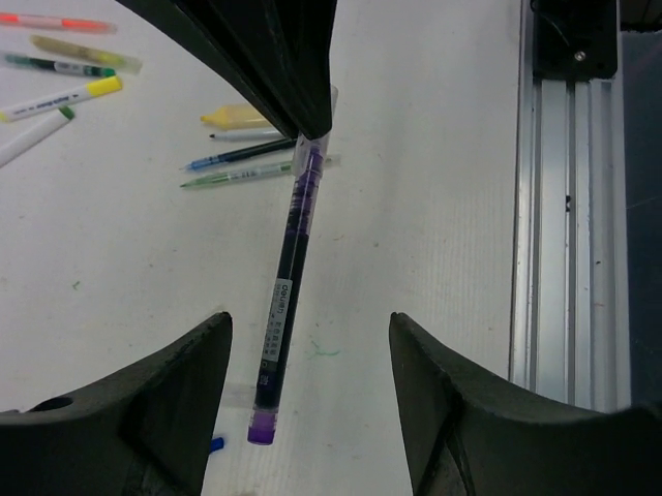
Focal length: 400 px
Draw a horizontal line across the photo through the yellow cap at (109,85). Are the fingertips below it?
Yes

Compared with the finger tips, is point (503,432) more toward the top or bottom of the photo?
Bottom

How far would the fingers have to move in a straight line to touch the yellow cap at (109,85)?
37.1 cm

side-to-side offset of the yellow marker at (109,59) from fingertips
Left 21.6 cm

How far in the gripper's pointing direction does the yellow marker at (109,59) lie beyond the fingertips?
32.7 cm

